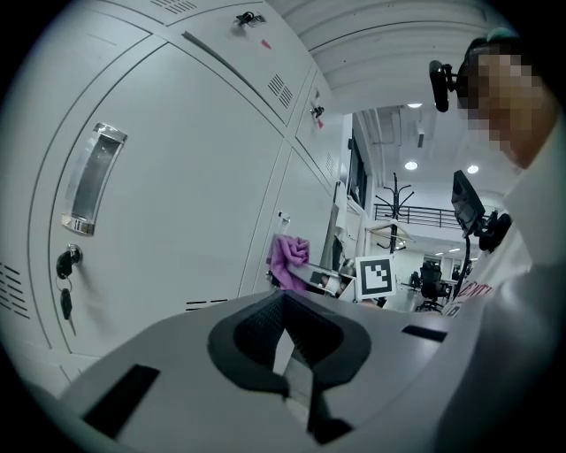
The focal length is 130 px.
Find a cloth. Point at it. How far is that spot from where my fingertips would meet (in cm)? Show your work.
Where the fingertips would meet: at (292, 288), depth: about 11.0 cm
Cloth: at (289, 249), depth: about 23.8 cm
Forward = object depth - fingertip depth = 23.8 - 11.0 = 12.8 cm
Right of the fingertips: about 0.3 cm
Down from the fingertips: about -1.3 cm
Straight-line distance = sqrt(forward^2 + right^2 + down^2) = sqrt(12.8^2 + 0.3^2 + (-1.3)^2) = 12.9 cm
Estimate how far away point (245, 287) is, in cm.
22.2
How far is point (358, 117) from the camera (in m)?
2.751
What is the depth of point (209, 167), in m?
0.151
